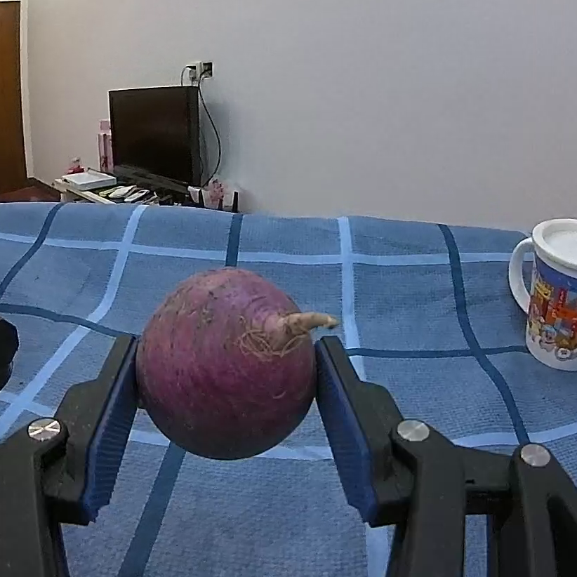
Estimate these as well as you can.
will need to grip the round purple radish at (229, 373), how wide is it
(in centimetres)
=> 5 cm
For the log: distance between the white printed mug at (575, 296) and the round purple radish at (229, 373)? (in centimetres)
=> 28 cm
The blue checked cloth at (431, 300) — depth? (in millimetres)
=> 341 mm
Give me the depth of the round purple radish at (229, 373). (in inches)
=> 4 in
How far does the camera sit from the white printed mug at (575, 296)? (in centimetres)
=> 23 cm
